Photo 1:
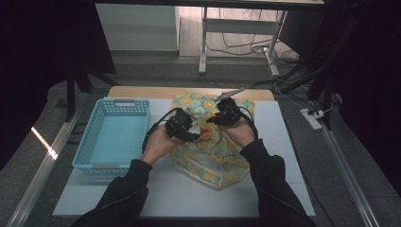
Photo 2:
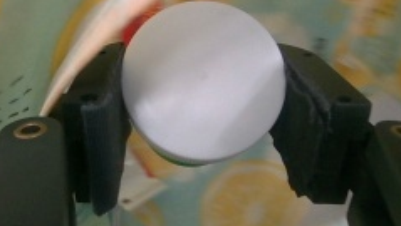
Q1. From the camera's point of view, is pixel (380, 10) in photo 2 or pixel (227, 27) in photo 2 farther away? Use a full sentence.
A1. Of pixel (227, 27) in photo 2 and pixel (380, 10) in photo 2, the more remote from the camera is pixel (380, 10) in photo 2.

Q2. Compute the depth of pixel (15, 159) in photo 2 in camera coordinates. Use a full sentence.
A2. From the lens, pixel (15, 159) in photo 2 is about 0.067 meters away.

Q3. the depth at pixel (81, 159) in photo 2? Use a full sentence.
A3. The z-distance from the camera to pixel (81, 159) in photo 2 is 0.081 meters.

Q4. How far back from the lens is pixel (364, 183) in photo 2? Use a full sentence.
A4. Looking through the camera, pixel (364, 183) in photo 2 is about 0.080 meters away.

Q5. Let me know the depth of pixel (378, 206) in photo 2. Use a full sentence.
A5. The z-distance from the camera to pixel (378, 206) in photo 2 is 0.076 meters.

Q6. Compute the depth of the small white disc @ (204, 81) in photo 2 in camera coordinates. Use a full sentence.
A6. The scene depth at the small white disc @ (204, 81) in photo 2 is 0.094 meters.

